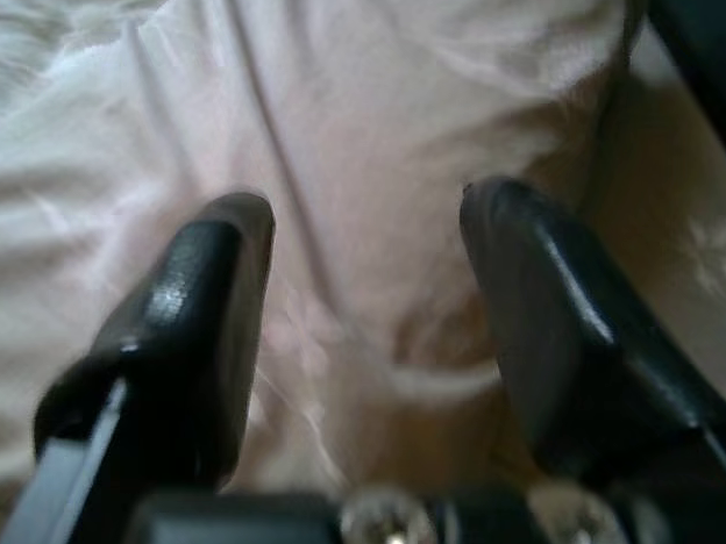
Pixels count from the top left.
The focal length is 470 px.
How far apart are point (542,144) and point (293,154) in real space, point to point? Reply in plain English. ~0.145 m
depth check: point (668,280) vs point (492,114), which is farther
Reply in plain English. Point (668,280) is the more distant one.
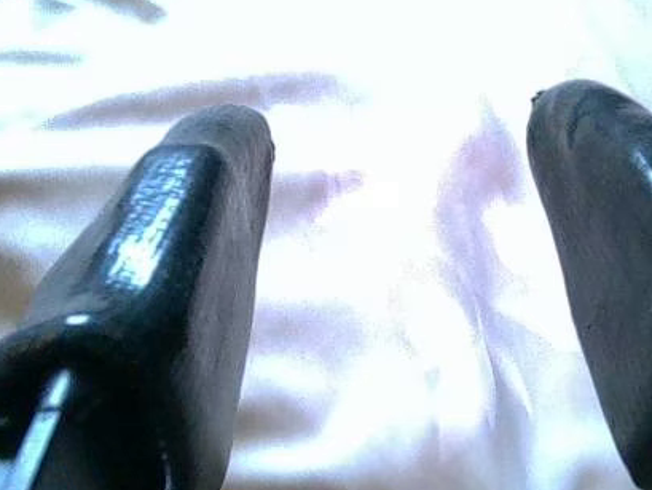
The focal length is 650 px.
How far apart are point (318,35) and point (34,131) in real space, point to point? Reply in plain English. ~0.118 m
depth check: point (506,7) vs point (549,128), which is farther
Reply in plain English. Point (506,7) is the more distant one.
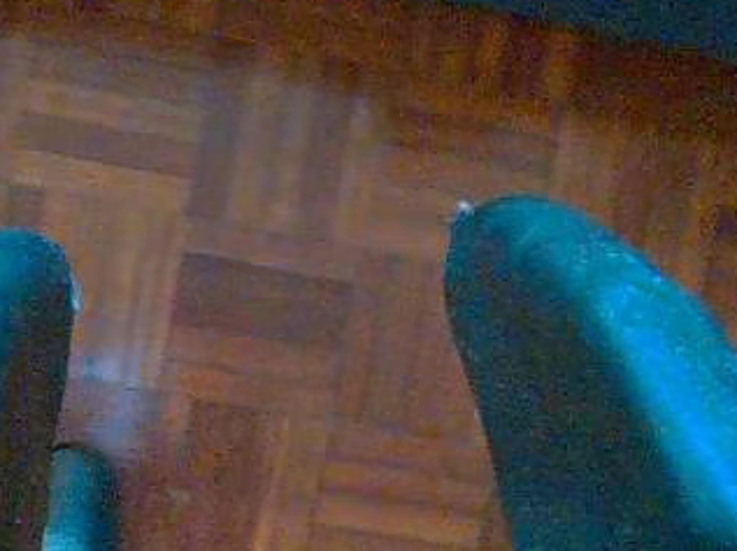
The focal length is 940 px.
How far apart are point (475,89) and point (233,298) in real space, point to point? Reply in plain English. ~0.231 m
